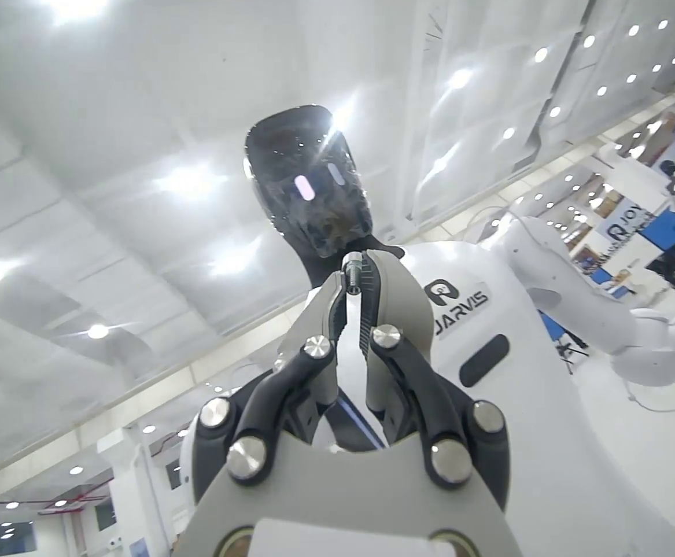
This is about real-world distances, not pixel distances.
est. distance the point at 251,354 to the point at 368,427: 542 centimetres
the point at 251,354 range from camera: 528 centimetres
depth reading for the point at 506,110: 437 centimetres
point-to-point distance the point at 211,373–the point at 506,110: 692 centimetres
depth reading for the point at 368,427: 27 centimetres
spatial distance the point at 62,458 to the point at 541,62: 1014 centimetres
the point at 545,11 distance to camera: 332 centimetres
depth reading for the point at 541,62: 390 centimetres
